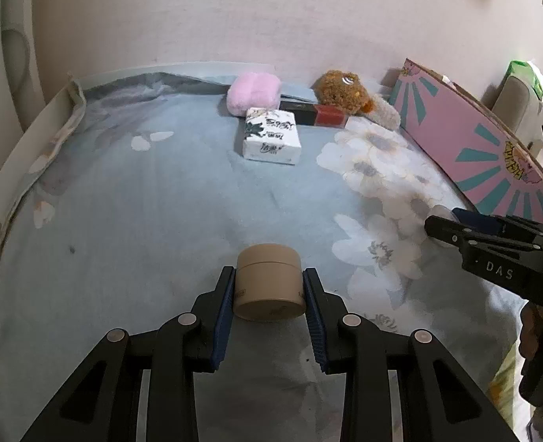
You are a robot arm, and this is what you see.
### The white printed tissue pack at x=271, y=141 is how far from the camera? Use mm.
It's roughly 201 mm from the lens.

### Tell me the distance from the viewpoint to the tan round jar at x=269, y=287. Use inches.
About 4.0 in from the camera.

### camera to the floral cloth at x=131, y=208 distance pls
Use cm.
Its depth is about 15.7 cm.

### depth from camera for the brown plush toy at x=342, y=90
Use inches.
Its depth is about 11.4 in.

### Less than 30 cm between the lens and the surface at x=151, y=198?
Yes.

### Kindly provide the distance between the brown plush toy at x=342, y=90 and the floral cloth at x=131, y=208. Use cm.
My estimate is 29.3 cm.

